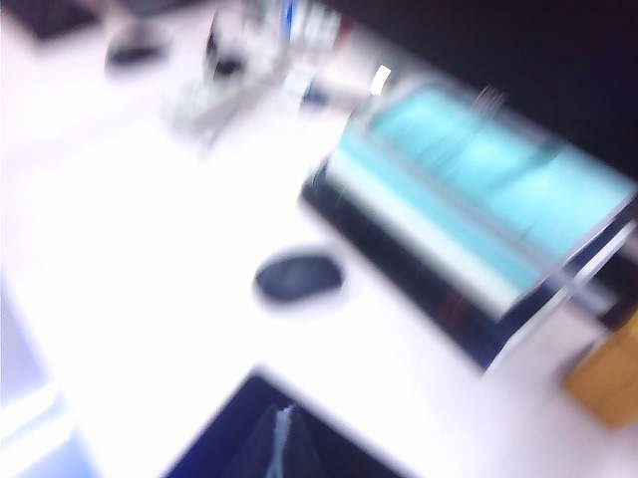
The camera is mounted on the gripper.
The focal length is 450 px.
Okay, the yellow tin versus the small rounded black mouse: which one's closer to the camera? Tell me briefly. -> The yellow tin, it seems.
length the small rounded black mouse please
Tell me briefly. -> About 8.5 centimetres, I think.
